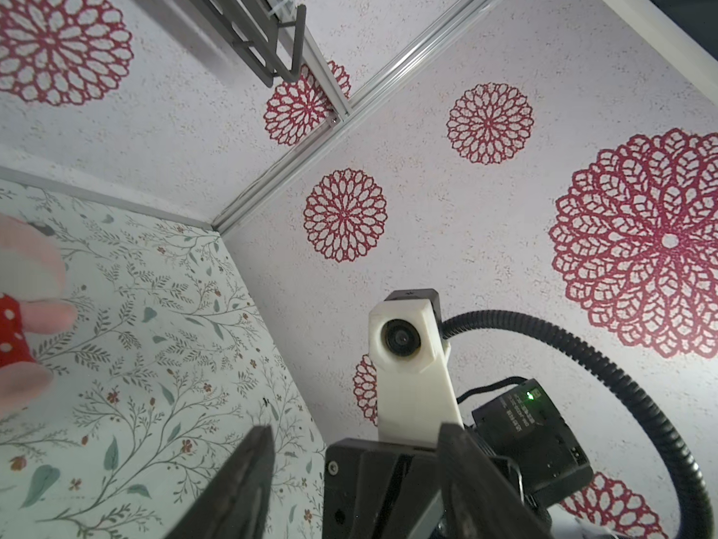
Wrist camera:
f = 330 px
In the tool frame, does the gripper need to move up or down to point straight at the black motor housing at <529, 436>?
Move the gripper down.
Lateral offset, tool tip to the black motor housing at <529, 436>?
4.6 inches to the right, approximately.
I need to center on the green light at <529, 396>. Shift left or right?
Confirmed: right.
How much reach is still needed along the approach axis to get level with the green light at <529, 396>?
Approximately 4.0 inches.
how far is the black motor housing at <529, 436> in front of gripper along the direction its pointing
Around 3.2 inches to go.
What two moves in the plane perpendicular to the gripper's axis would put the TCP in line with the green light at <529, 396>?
It's 4.9 inches to the right and 3.9 inches down.
